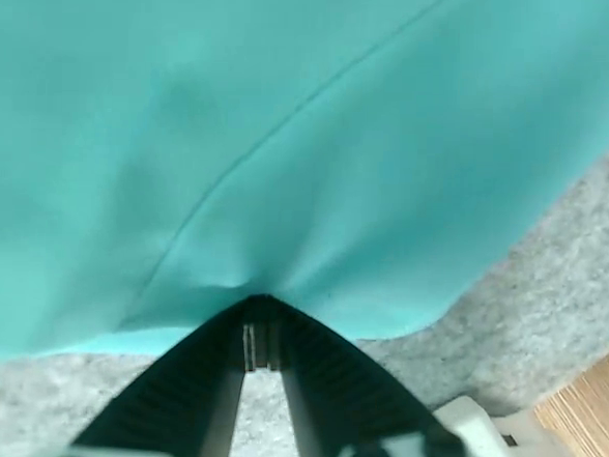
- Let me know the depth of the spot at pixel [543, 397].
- about 20.8 cm
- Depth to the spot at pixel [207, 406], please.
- about 9.0 cm
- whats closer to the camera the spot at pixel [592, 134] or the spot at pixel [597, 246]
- the spot at pixel [592, 134]
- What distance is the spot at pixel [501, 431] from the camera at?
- about 20.3 cm
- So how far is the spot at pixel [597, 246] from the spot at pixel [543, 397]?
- about 8.5 cm
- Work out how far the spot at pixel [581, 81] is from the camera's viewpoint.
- about 10.5 cm
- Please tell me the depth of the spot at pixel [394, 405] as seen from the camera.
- about 9.1 cm
